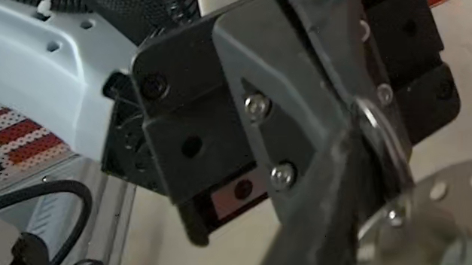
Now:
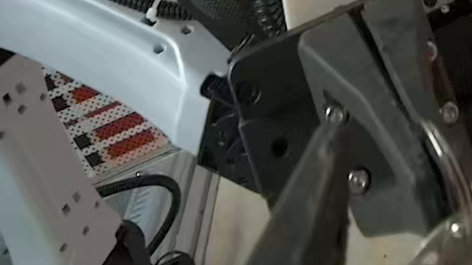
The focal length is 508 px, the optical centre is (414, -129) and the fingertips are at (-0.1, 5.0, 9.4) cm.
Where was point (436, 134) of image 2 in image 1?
[377, 116]
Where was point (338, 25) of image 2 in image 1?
[259, 6]
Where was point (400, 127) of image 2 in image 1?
[331, 111]
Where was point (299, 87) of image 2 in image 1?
[214, 78]
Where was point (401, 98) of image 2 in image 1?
[331, 79]
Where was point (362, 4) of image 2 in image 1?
out of view
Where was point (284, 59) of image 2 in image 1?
[195, 47]
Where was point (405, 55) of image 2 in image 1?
[335, 33]
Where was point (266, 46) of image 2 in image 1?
[176, 34]
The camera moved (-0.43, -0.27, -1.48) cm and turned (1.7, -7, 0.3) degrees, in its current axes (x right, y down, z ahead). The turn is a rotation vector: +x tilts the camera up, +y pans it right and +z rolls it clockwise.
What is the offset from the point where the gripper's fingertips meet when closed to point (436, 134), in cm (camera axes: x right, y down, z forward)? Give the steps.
Match in image 1: (377, 116)
Lens distortion: small, but non-square pixels can throw off triangulation
Depth by eye ≈ 12.8 cm
Right of the camera ≈ 0.6 cm
Down from the camera ≈ 6.2 cm
Offset = (right, down, depth) − fingertips = (0.6, 6.2, 12.8) − (-0.1, 5.0, 9.4) = (0.7, 1.2, 3.4) cm
Would closing now pinch that exact spot? no
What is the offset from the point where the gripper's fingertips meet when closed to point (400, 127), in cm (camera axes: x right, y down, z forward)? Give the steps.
Match in image 1: (331, 111)
Lens distortion: small
With the camera's turn undone = (331, 111) rotated by (-1.7, 7, -0.3) degrees = (394, 127)
Parallax in x = 394 − 400 = -6 px, too small to triangulate
Depth by eye ≈ 13.2 cm
Right of the camera ≈ -0.4 cm
Down from the camera ≈ 6.3 cm
Offset = (right, down, depth) − fingertips = (-0.4, 6.3, 13.2) − (-0.1, 5.0, 9.4) = (-0.3, 1.3, 3.8) cm
Would closing now pinch that exact spot? no
